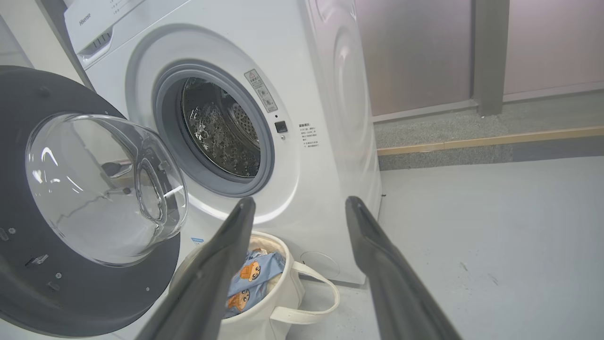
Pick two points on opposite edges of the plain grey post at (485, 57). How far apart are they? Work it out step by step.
Physical span: about 12.3 cm
Opposite edges: (474, 57), (505, 58)
Apparent span = sqrt((505 - 474)^2 + (58 - 57)^2) = 31 px
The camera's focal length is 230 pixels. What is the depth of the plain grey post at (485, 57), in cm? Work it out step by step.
Depth = focal length * physical span / apparent span = 230 * 12.3 / 31 = 91.3 cm
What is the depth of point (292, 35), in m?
0.35
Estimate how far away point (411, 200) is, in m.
0.88
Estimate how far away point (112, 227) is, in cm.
37.2
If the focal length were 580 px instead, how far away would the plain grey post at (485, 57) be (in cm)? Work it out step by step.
Depth = focal length * physical span / apparent span = 580 * 12.3 / 31 = 230.1 cm
